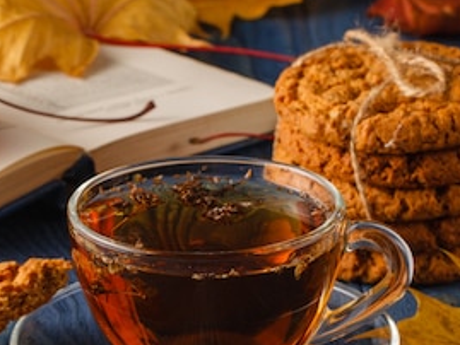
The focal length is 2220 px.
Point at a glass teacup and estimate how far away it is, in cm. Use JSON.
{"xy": [221, 268], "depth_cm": 71.0}
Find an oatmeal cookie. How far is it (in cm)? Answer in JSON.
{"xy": [392, 111], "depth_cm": 80.0}
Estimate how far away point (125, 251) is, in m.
0.717
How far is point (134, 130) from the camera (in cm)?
90.9
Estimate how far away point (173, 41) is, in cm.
99.8
